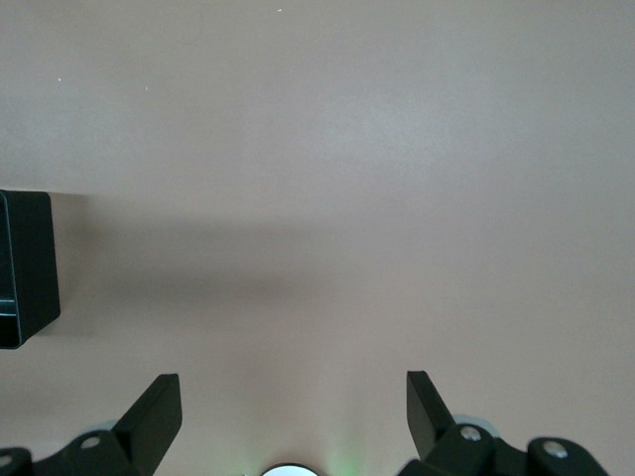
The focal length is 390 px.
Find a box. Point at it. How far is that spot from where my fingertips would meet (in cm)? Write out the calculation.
Where the fingertips would meet: at (294, 379), depth ~ 16.4 cm
Box: at (25, 269), depth ~ 56.9 cm
Forward = object depth - fingertip depth = 56.9 - 16.4 = 40.5 cm
Right of the fingertips ~ -43.0 cm
Down from the fingertips ~ -1.5 cm
Total distance = sqrt(forward**2 + right**2 + down**2) = sqrt(40.5**2 + (-43.0)**2 + (-1.5)**2) = 59.1 cm
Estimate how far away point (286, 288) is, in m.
0.66
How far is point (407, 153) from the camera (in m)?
0.61
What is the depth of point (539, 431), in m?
0.69
